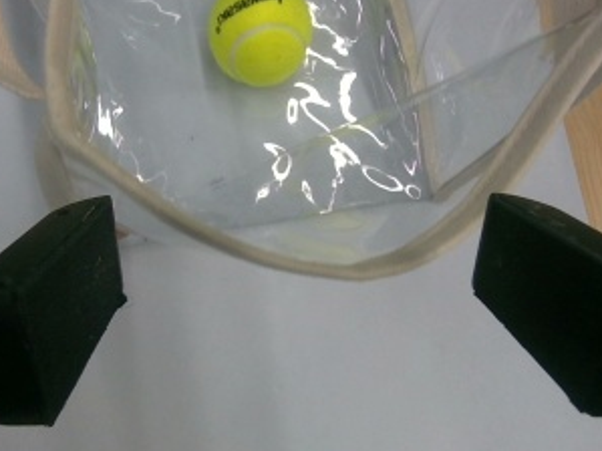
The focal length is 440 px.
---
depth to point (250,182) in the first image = 31.2 centimeters
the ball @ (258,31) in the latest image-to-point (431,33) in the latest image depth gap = 7.4 centimeters
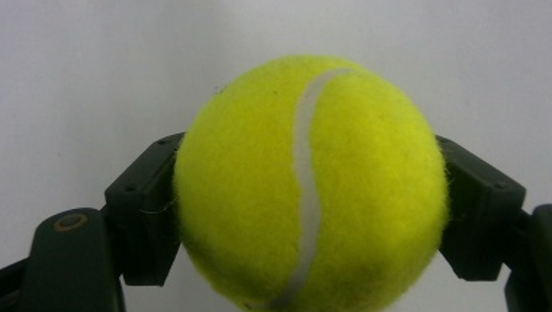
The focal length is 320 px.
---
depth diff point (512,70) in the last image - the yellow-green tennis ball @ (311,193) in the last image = 8.1 centimeters
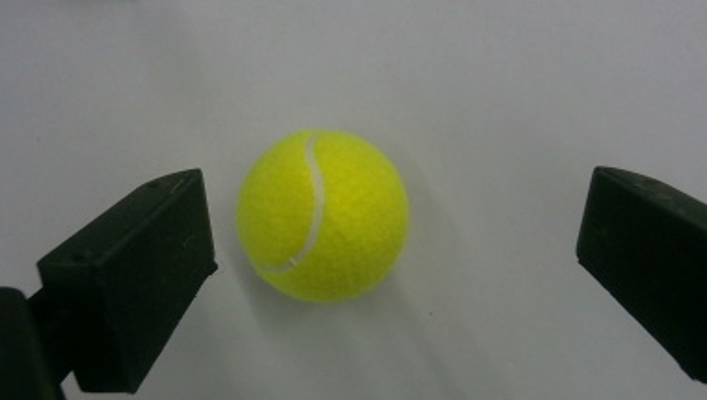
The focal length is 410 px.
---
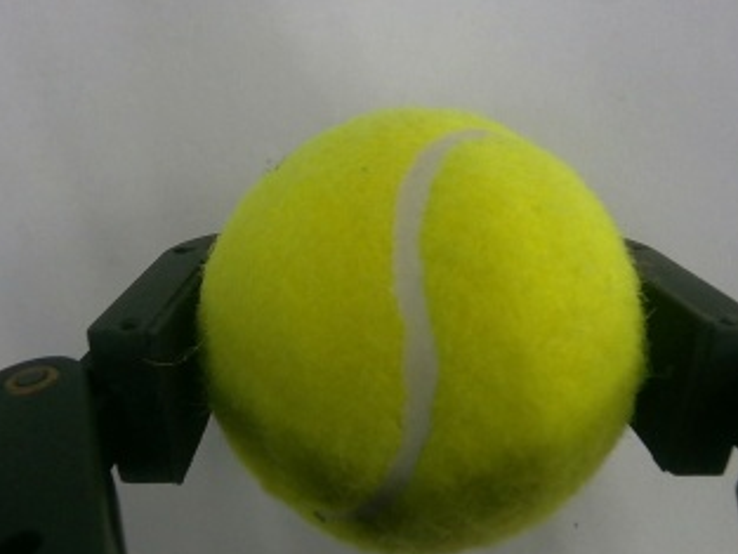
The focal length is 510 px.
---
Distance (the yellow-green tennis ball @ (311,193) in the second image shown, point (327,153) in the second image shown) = 0.9 centimeters
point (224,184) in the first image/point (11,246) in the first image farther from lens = point (224,184) in the first image
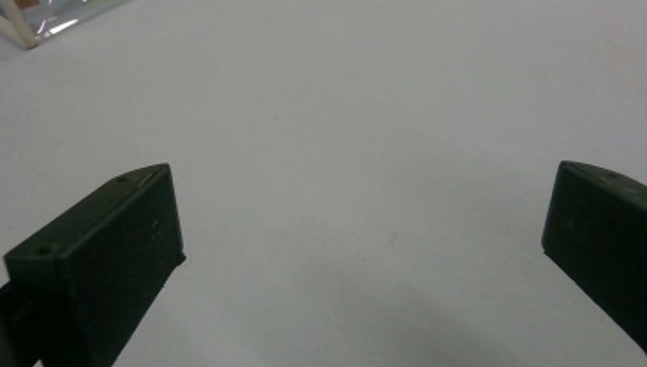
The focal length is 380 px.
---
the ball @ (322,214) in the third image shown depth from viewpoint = 13.1 centimeters
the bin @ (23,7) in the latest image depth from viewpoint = 30.9 centimeters
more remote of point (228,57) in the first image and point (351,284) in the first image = point (351,284) in the first image
